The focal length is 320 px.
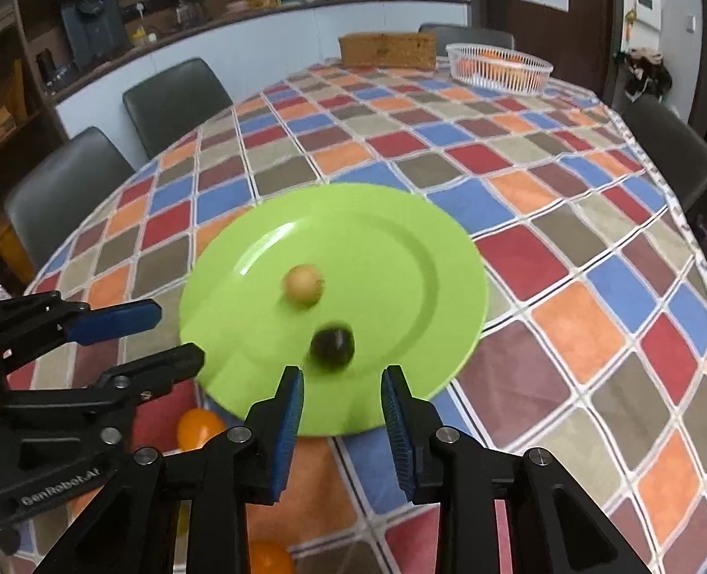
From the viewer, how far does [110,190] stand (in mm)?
639

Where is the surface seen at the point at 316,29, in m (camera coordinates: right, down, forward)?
(-0.203, -1.541, 1.430)

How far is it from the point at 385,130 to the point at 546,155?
0.230 metres

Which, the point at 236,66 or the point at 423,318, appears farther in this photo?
the point at 236,66

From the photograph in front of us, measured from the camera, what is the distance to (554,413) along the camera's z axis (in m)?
0.157

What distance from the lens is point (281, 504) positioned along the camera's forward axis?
14.2 cm

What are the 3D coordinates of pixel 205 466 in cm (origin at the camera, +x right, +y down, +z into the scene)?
(-3.6, 4.5, 6.4)

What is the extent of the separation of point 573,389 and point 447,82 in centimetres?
66.9

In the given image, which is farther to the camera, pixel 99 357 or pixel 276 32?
pixel 276 32

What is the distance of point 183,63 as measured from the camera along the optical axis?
79.7 cm

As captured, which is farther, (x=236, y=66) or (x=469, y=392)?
(x=236, y=66)

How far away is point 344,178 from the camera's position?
0.331 m

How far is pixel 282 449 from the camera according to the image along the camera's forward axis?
8.0 centimetres

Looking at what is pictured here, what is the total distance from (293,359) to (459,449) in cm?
14.2

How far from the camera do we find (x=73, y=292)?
10.75 inches

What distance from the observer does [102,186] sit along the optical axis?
62.1 centimetres

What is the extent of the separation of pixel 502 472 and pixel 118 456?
0.382 ft
